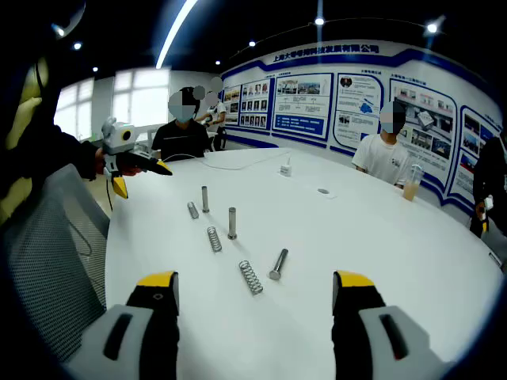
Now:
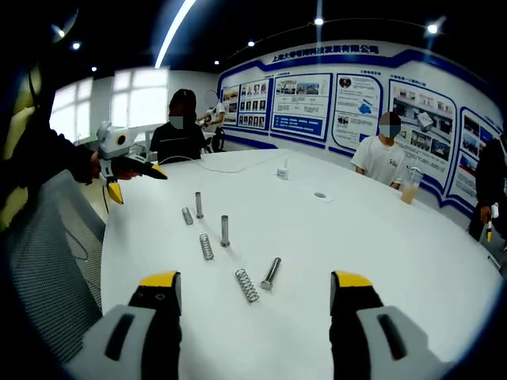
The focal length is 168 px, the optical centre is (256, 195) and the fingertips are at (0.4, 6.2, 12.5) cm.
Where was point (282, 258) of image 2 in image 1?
[289, 250]
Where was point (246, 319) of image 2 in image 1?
[249, 313]
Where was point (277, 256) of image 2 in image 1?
[284, 247]
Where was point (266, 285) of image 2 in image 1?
[274, 275]
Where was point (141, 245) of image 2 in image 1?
[146, 239]
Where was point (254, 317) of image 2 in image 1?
[257, 310]
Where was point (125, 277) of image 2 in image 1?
[129, 273]
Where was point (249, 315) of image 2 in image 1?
[251, 309]
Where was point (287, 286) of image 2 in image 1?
[293, 279]
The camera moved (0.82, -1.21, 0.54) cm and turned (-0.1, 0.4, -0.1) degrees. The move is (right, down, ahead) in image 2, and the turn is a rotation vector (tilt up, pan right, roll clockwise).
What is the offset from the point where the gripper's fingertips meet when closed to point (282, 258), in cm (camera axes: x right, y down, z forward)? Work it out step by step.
Match in image 1: (289, 250)
Lens distortion: small
Corrected for the turn = (289, 250) rotated by (0.1, -0.4, 0.1) degrees = (288, 250)
Parallax in y = 250 - 258 = -8 px, too small to triangulate
Depth: about 26.2 cm
Right of the camera: about 4.4 cm
Down from the camera: about 10.5 cm
Offset = (right, down, depth) - fingertips = (4.4, 10.5, 26.2) - (0.4, 6.2, 12.5) = (4.0, 4.3, 13.7) cm
Is that point where the fingertips would close? no
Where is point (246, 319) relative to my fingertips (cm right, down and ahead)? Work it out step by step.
Match in image 1: (249, 313)
Lens distortion: too large to triangulate
Depth: about 16.1 cm
Right of the camera: about -1.1 cm
Down from the camera: about 14.9 cm
Offset = (right, down, depth) - fingertips = (-1.1, 14.9, 16.1) - (0.4, 6.2, 12.5) = (-1.5, 8.7, 3.6) cm
Is that point where the fingertips would close? no
